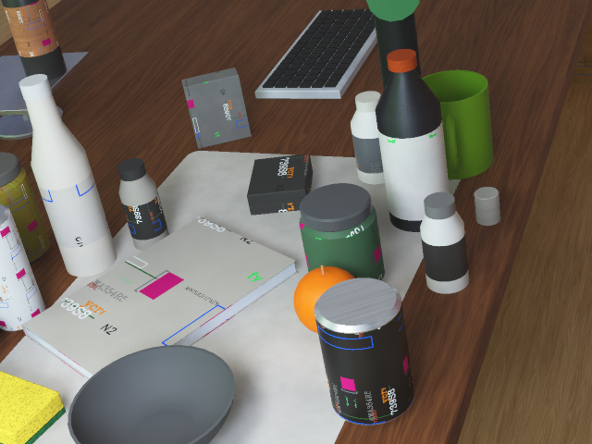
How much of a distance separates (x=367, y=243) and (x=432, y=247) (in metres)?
0.064

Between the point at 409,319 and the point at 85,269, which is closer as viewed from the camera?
the point at 409,319

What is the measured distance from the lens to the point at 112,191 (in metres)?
1.344

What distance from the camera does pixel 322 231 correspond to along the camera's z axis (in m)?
1.021

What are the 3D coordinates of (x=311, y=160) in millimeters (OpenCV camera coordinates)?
(19, -78, 1324)

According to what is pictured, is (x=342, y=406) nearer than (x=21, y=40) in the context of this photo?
Yes

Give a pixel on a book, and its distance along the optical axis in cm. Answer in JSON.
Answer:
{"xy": [160, 297], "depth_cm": 109.3}

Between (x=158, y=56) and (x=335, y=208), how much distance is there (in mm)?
782

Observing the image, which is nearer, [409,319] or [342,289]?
[342,289]

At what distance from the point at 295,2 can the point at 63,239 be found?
2.703 feet

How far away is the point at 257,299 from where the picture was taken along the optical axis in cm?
108.5

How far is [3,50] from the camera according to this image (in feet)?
6.116

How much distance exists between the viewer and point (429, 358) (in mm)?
963

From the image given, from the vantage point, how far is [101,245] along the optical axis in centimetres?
116.9

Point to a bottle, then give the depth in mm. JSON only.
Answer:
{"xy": [141, 204], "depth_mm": 1172}

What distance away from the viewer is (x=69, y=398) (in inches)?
39.35

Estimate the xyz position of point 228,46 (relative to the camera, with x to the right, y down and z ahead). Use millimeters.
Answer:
(-110, -287, 1701)

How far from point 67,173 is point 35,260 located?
15.5cm

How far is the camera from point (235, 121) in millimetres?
1394
